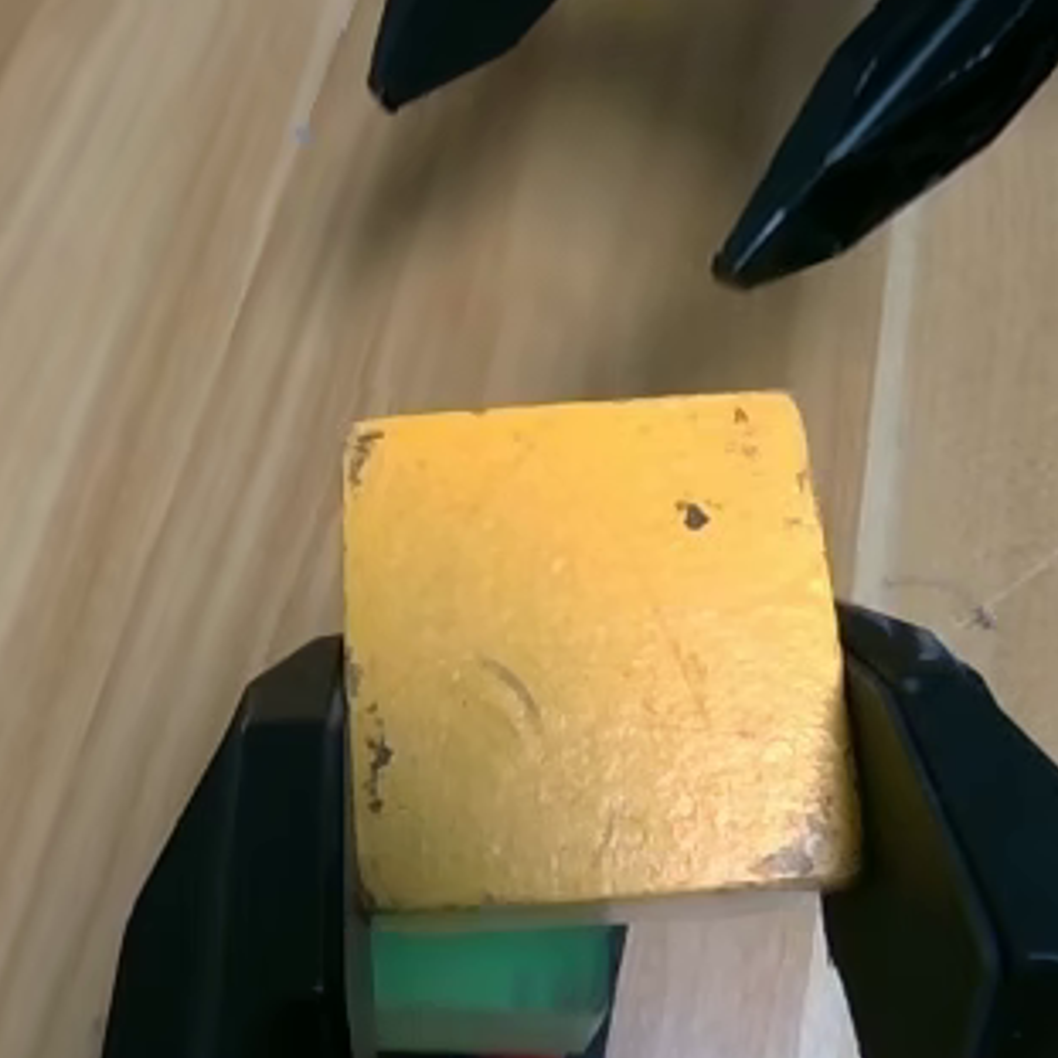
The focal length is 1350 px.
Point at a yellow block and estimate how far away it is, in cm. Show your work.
Pixel: (593, 641)
Endpoints: (578, 401), (610, 904)
Size in the image = sqrt((610 - 578)^2 + (904 - 401)^2) = 504 px
Physical size: about 4.2 cm
Depth = focal length * physical size / size in the image = 1350 * 4.2 / 504 = 11.2 cm
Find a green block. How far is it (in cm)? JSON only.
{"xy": [488, 974], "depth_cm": 15.5}
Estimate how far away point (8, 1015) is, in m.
0.236
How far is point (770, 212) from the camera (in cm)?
18.2
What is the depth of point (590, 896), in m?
0.110
